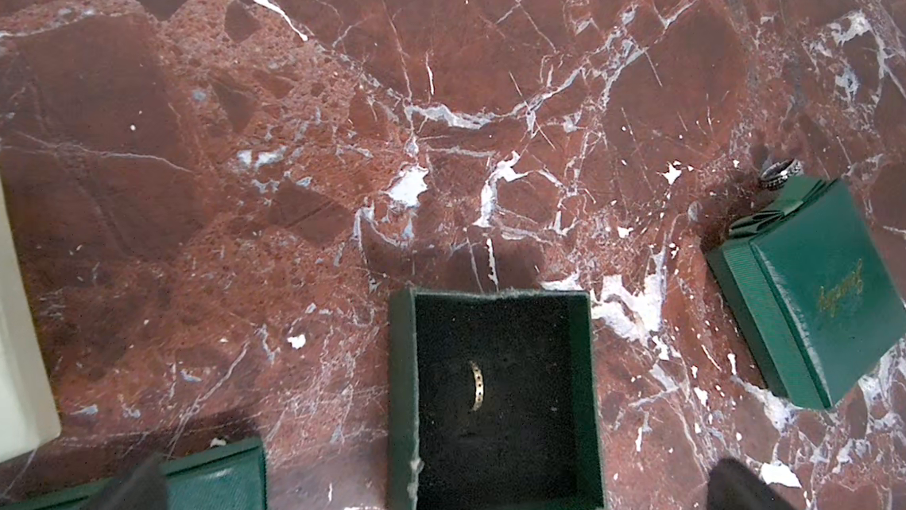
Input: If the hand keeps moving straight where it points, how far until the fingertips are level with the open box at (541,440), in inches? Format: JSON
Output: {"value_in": 3.6}
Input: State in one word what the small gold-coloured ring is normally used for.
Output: Jewellery
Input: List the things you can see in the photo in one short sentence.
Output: An open green box with a gold-coloured ring inside, a closed green box, a dark silvery ring, part of another green object and part of a whitish object are on a reddish-brown surface.
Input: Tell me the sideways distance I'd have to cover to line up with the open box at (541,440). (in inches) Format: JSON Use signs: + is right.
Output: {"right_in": 1.6}
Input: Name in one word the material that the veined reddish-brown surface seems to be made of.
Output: Marble
